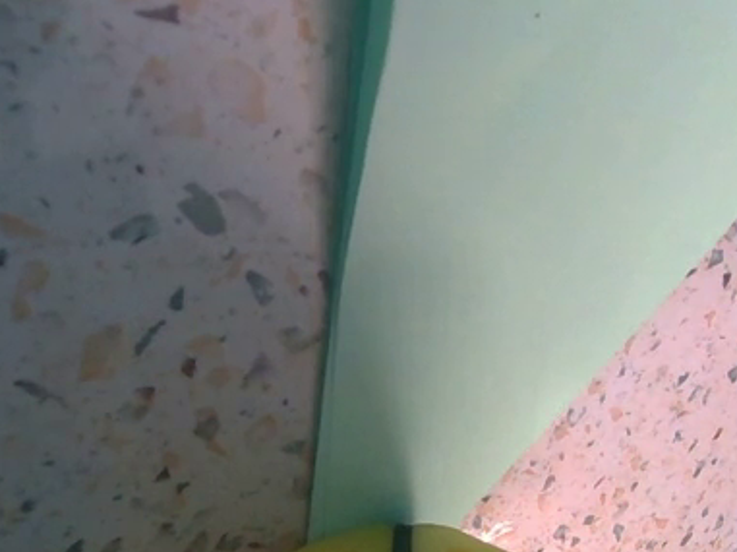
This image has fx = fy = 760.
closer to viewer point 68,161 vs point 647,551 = point 68,161
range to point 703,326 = 11.2 cm
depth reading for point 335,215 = 7.2 cm
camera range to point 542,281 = 8.9 cm
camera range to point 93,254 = 6.1 cm
